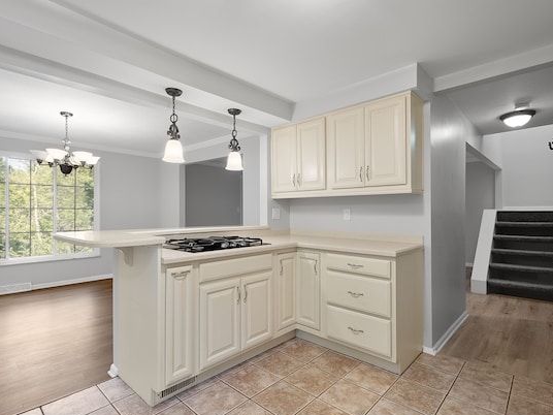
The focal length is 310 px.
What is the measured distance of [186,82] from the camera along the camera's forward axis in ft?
7.53

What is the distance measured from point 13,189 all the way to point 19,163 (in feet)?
1.35

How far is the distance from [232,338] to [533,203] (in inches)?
275

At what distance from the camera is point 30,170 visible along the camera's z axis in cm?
497

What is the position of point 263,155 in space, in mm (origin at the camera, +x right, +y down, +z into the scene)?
(-150, -615, 3610)

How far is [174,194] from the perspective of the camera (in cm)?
608

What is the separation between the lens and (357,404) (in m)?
1.93

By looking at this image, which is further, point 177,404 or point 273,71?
point 273,71

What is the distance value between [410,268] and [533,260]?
362 cm

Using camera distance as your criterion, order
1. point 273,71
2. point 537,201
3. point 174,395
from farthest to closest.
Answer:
point 537,201 → point 273,71 → point 174,395

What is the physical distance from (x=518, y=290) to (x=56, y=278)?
7.01m

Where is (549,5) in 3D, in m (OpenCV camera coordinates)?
(1.52, -1.12, 1.67)

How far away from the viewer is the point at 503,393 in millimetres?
2011

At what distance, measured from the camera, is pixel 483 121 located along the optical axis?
153 inches

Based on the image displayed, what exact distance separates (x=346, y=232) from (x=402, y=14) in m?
1.99

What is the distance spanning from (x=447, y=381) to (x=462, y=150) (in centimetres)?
251

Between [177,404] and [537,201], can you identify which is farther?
[537,201]

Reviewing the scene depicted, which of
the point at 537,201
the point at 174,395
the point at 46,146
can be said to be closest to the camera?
the point at 174,395

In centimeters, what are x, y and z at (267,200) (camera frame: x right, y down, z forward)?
(-10, -8, 352)

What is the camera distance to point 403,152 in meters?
2.45

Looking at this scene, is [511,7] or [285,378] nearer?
[511,7]

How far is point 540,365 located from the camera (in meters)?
2.37

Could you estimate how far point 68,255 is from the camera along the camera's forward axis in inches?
207
